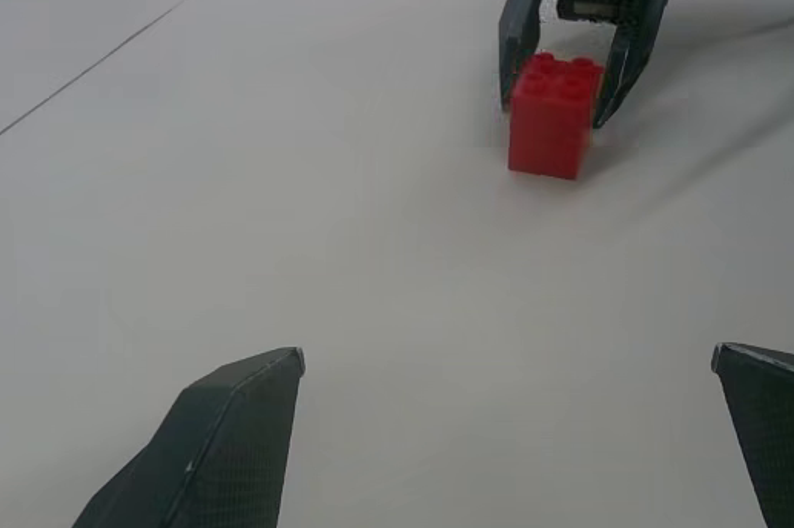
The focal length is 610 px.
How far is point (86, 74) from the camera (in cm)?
34.2
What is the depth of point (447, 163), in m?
0.260
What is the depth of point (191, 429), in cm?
6.8
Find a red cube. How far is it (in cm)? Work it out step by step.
Position in the image: (552, 112)
Edge pixels: (543, 176), (560, 60)
Apparent size = √((560 − 543)² + (176 − 60)²) = 117 px
Physical size ≈ 4.8 cm
Depth = focal length × physical size / apparent size = 610 × 4.8 / 117 = 25.0 cm
